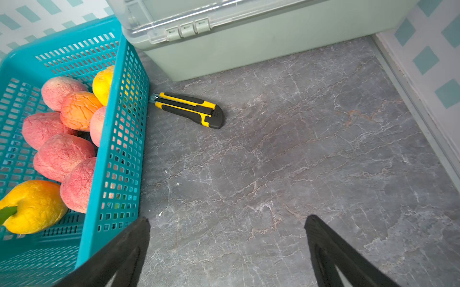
Input: the move, not forward, that aims the claw at the teal basket located at (39, 257)?
[1] right: 259 mm, down: 148 mm
[2] left: 259 mm, down: 148 mm
[3] left: 259 mm, up: 148 mm
[4] right: 259 mm, up: 148 mm
Output: [2]
Input: Please report the left/right offset of the peach located at (66, 150) from the gripper.
[1] left: 249 mm
[2] right: 249 mm
Output: [1]
Input: How far forward, along the gripper's axis, is the peach located at (66, 150) from the tips of the jaws?
[1] 93 mm
[2] 58 mm
[3] 150 mm
[4] 36 mm
Output: [3]
Input: How far ahead of your fingertips is the teal basket located at (39, 257), counting only the way the gripper faces?
[1] 116 mm
[2] 208 mm
[3] 65 mm
Output: [3]
